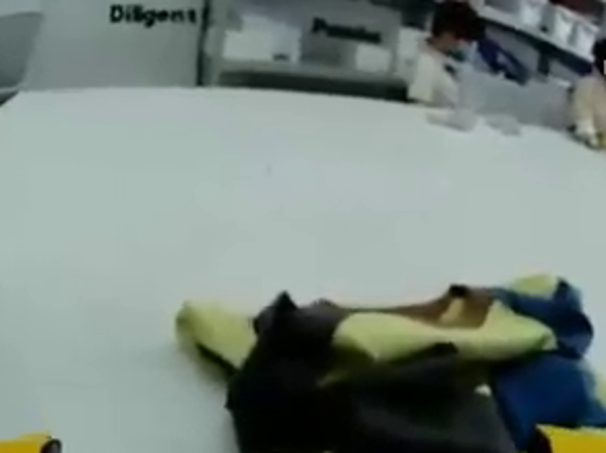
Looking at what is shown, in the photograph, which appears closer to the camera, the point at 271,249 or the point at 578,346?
the point at 578,346

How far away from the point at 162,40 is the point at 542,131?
6.913 ft

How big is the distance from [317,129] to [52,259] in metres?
0.56

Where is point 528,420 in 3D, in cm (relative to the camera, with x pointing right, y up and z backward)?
(12.4, -10.5, -20.0)

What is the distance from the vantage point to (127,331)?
259 millimetres

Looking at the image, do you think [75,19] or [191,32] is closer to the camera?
[75,19]

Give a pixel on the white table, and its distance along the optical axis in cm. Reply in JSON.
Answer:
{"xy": [38, 220], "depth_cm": 36.2}

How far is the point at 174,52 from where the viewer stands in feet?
7.96

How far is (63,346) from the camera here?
0.23 metres

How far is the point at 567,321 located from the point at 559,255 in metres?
0.22

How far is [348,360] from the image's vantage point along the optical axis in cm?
21.0

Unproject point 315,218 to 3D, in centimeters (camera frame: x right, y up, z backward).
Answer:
(1.3, 0.8, -44.8)

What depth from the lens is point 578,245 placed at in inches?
19.58

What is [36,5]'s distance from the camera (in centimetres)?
177.6

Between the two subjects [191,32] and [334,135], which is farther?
[191,32]

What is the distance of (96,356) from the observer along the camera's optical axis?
0.23m

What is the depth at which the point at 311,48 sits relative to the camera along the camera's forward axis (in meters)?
2.73

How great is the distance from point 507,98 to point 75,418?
1.68 meters
